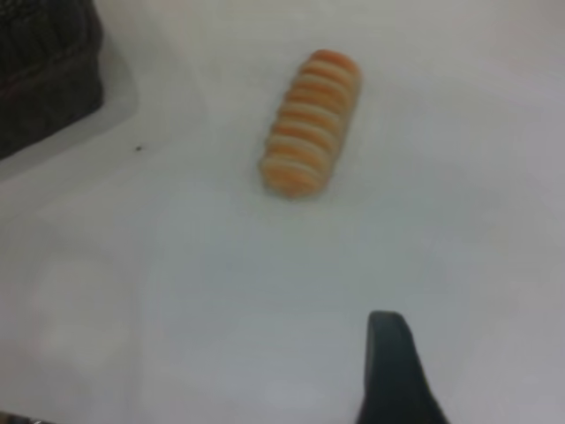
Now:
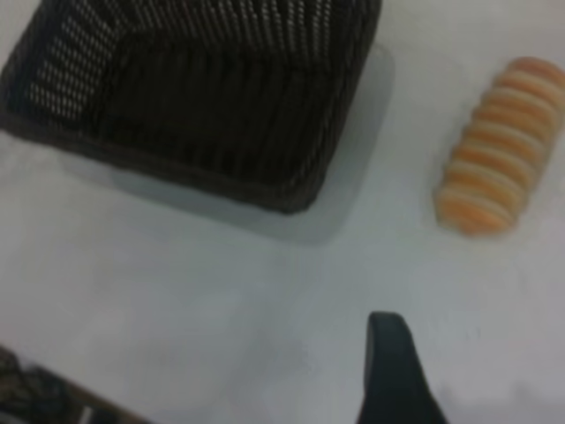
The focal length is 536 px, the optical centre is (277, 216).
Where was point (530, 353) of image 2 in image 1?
[346, 288]
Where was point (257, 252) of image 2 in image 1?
[101, 235]
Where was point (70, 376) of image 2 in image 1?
out of view
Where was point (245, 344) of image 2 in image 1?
[96, 323]
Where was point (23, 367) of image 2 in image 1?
out of view
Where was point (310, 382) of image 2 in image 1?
[163, 346]
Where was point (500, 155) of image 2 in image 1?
[308, 128]
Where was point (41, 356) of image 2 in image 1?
out of view
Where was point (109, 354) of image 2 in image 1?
out of view
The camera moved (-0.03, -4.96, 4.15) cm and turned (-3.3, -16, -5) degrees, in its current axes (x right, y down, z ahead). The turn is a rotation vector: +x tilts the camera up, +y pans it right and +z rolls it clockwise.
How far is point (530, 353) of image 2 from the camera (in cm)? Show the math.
In image 1: (346, 288)
Lens distortion: small
Corrected for the turn = (346, 288) rotated by (3.3, 16, 5) degrees = (501, 274)
Disparity in y = 274 − 353 = -79 px
Pixels from centre = 274 − 216 = 58 px
Depth = (focal length × move down − pixels from centre × move ahead) / disparity = (536 × (-4.96) − 58 × 4.15) / (-79) = (-2658.56 − 240.7) / (-79) = -2899.26 / (-79) = 36.7 cm
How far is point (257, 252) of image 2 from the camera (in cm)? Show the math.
In image 1: (101, 235)
Lens distortion: small
Corrected for the turn = (101, 235) rotated by (3.3, 16, 5) degrees = (257, 195)
Disparity in y = 195 − 252 = -57 px
Pixels from centre = 195 − 216 = -21 px
Depth = (focal length × move down − pixels from centre × move ahead) / disparity = (536 × (-4.96) − (-21) × 4.15) / (-57) = (-2658.56 − (-87.15)) / (-57) = -2571.41 / (-57) = 45.1 cm
